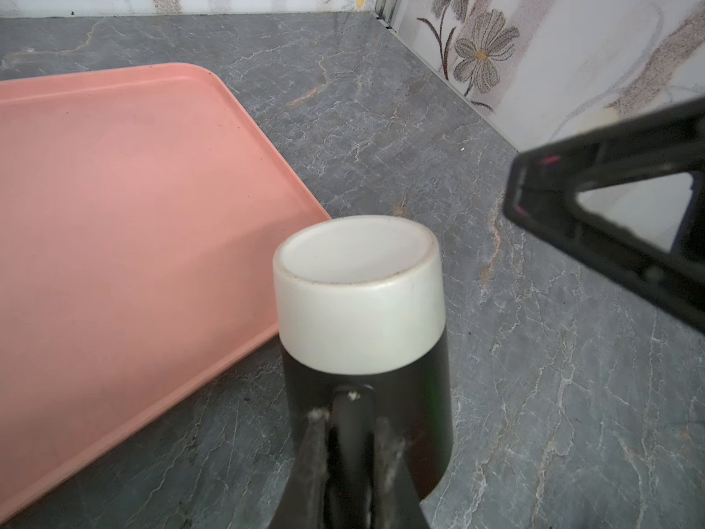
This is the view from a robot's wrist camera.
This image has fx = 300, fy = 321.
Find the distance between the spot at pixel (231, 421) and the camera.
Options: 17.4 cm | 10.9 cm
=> 17.4 cm
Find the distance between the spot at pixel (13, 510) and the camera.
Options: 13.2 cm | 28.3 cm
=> 13.2 cm
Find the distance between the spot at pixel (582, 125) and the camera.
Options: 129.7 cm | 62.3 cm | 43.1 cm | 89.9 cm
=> 43.1 cm
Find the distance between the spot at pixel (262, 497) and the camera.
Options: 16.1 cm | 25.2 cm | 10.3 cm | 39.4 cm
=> 16.1 cm
